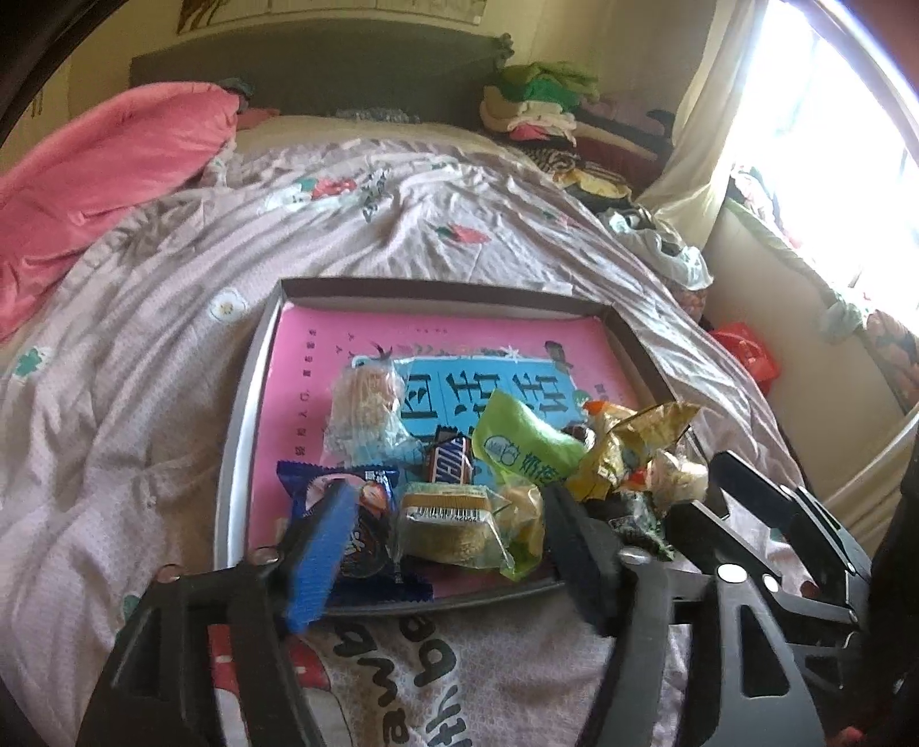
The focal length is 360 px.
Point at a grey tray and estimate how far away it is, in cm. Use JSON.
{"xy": [241, 436], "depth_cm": 16.6}
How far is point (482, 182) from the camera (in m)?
0.63
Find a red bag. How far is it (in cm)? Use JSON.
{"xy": [746, 350], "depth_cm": 105.1}
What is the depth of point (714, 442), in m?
0.27
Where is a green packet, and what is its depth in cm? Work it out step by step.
Location: (522, 453)
Opposite edges: (500, 481), (542, 420)
Size in the image = sqrt((542 - 500)**2 + (481 - 420)**2) = 74 px
True size ~ 3.9 cm
Distance from the camera = focal length * true size / size in the image = 360 * 3.9 / 74 = 19.0 cm
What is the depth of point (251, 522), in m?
0.15
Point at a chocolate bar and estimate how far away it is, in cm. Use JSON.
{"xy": [451, 462], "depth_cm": 18.1}
